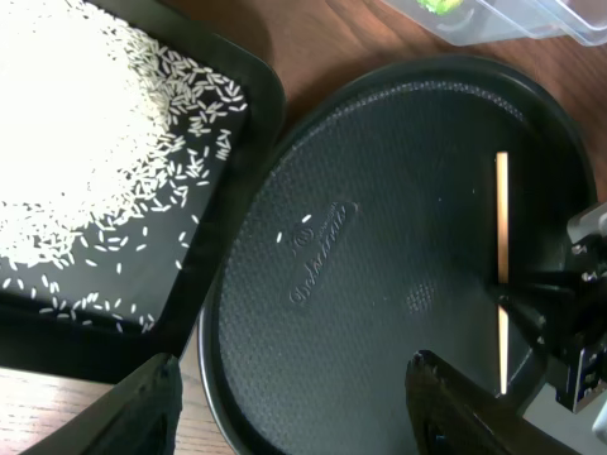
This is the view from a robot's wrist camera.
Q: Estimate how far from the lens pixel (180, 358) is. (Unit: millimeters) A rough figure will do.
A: 243 millimeters
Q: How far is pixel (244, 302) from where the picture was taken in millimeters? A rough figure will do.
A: 274 millimeters
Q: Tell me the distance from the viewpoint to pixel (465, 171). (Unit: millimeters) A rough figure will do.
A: 320 millimeters
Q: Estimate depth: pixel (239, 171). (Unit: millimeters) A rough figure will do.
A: 245 millimeters
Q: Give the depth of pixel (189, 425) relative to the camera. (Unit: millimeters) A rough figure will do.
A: 283 millimeters
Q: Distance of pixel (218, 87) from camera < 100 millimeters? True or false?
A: False
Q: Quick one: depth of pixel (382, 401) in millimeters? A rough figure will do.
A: 347 millimeters
